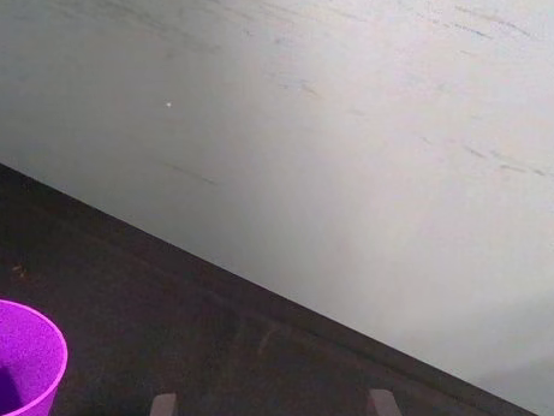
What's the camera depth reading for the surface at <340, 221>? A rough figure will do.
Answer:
Approximately 71 cm
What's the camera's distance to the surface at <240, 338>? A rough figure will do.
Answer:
Approximately 36 cm
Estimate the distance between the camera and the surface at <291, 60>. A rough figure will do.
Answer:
Approximately 65 cm
